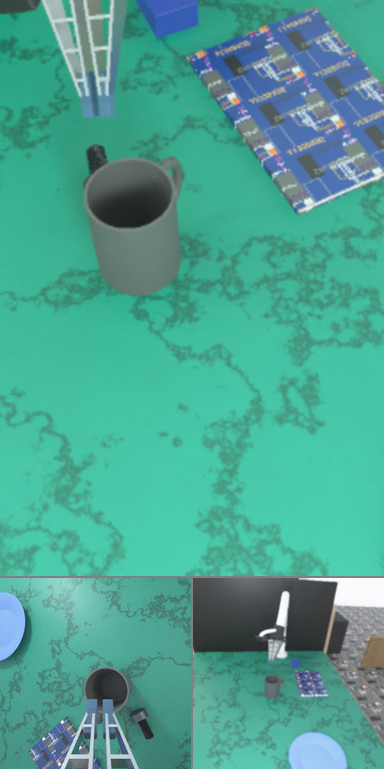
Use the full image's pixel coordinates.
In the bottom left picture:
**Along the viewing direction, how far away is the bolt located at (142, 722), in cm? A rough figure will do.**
Maybe 27 cm.

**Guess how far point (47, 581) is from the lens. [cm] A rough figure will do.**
Point (47, 581) sits about 40 cm away.

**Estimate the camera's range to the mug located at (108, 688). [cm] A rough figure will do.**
Depth: 32 cm.

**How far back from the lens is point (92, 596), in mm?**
About 348 mm.

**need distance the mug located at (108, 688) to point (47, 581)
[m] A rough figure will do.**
Roughly 0.38 m.

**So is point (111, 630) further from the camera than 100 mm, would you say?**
Yep.

